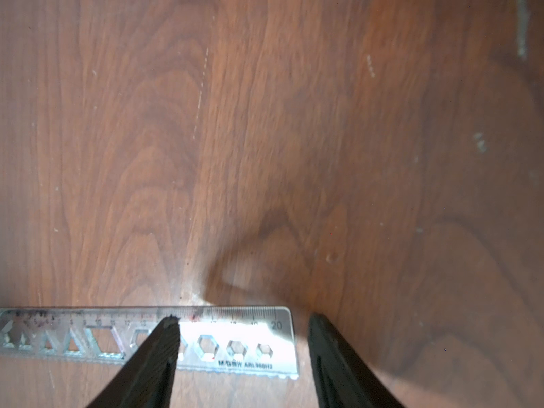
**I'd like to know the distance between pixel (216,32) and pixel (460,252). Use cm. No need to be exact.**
12

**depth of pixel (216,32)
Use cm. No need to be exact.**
9

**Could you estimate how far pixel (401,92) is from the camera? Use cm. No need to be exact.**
9

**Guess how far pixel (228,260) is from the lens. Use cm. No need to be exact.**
10

